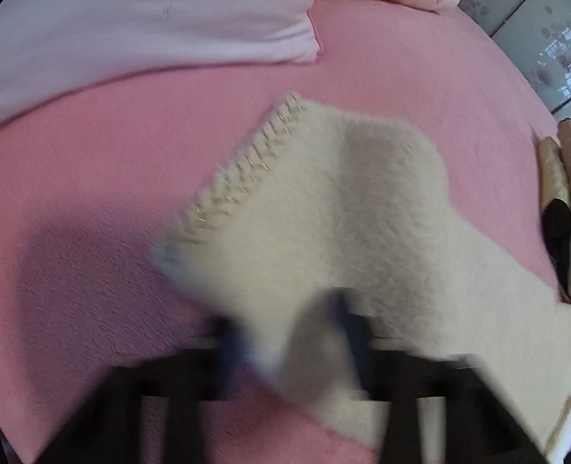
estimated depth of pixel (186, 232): 10.6 cm
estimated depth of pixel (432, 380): 5.8 cm
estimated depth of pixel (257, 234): 11.3 cm
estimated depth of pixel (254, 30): 13.6 cm
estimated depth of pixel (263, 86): 14.5 cm
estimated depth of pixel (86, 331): 8.4 cm
